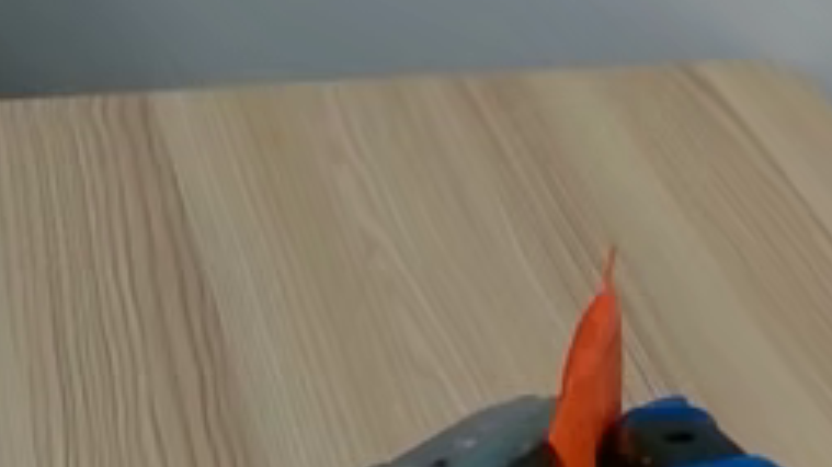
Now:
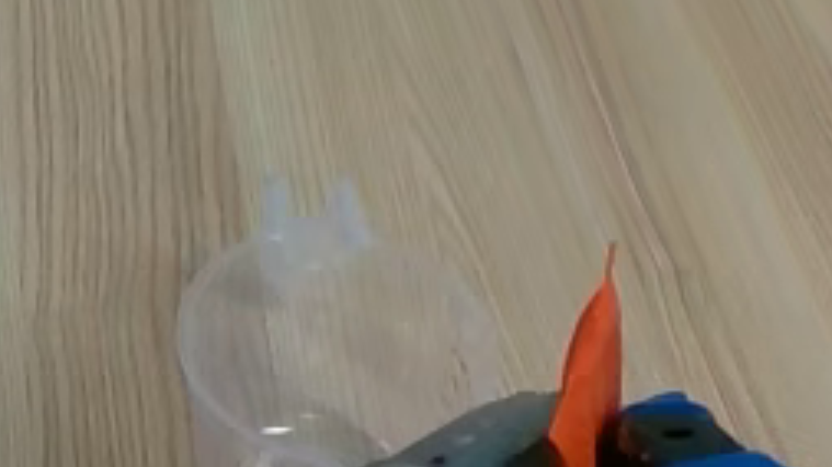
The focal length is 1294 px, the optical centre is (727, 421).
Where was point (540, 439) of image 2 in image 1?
on the gripper
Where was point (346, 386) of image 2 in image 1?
out of view
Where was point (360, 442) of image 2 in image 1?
out of view
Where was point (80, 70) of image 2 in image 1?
out of view
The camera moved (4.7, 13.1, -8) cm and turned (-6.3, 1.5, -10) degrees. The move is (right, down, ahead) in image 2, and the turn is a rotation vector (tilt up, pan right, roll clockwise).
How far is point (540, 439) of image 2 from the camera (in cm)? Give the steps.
Match in image 1: it moves with the camera, so can't triangulate
Depth by eye ≈ 11.7 cm
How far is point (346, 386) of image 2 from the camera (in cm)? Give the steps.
Match in image 1: out of view, so can't triangulate
Depth by eye ≈ 48.2 cm
